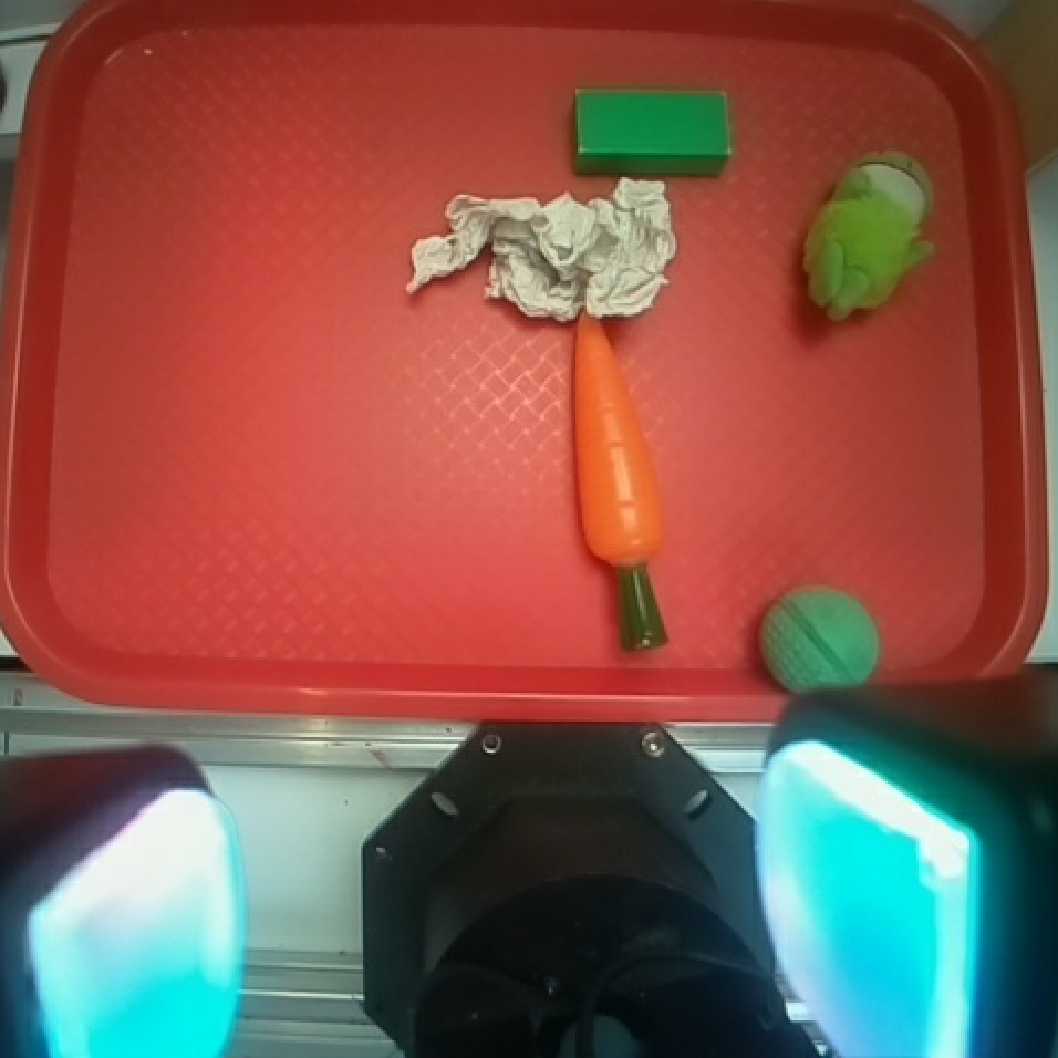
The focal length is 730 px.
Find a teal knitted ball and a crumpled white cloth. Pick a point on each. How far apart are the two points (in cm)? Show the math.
Teal knitted ball: at (817, 636), depth ≈ 24.8 cm
Crumpled white cloth: at (554, 251), depth ≈ 26.3 cm
Offset in the image plane ≈ 16.4 cm
Depth offset = 26.3 - 24.8 = 1.5 cm
Distance = √(offset in the image plane² + depth offset²) = √(16.4² + 1.5²) = 16.5 cm
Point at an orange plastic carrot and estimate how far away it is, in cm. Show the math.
Pixel: (616, 465)
Edges: (595, 320), (637, 650)
Apparent size = √((637 - 595)² + (650 - 320)²) = 333 px
True size ≈ 12.5 cm
Distance = focal length · true size / apparent size = 730 · 12.5 / 333 = 27.4 cm
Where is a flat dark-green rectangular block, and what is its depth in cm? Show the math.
Pixel: (651, 129)
Edges: (576, 131), (729, 131)
Apparent size = 729 - 576 = 153 px
True size ≈ 6.2 cm
Distance = focal length · true size / apparent size = 730 · 6.2 / 153 = 29.6 cm
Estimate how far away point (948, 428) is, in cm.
29.3
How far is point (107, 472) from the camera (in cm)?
28.5
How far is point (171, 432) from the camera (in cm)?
28.6
